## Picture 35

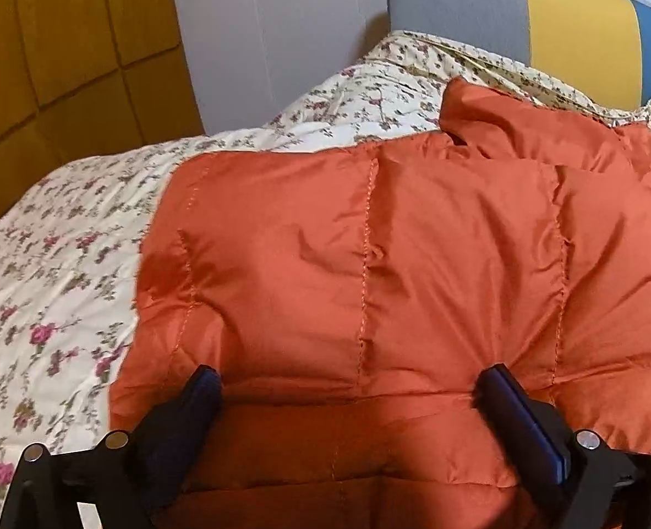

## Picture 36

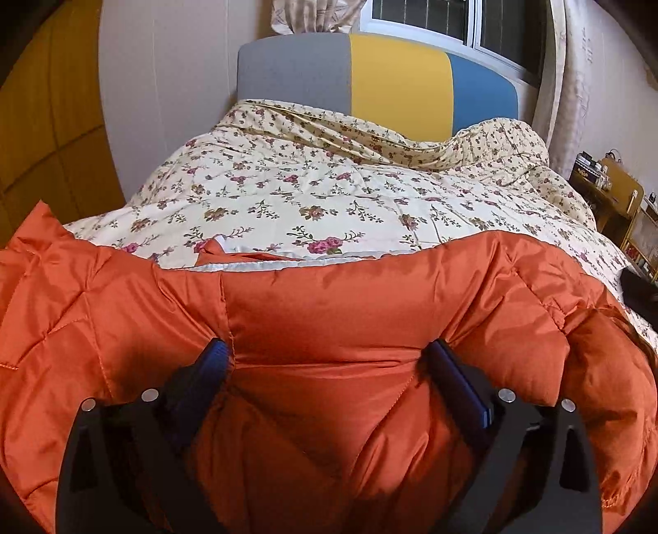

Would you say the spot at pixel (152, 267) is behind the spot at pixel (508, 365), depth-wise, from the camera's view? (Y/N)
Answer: Y
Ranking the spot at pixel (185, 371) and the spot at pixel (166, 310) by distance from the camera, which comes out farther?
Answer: the spot at pixel (166, 310)
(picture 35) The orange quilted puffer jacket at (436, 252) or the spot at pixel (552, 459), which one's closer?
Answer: Looks like the spot at pixel (552, 459).
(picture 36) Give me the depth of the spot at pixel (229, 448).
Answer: It's about 7.4 centimetres away.
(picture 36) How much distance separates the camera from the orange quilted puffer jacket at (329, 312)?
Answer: Its depth is about 9.7 centimetres.
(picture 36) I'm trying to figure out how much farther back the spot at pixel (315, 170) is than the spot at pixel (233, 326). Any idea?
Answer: Roughly 37.1 centimetres.
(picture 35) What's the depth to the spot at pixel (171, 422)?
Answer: About 7.8 centimetres from the camera.
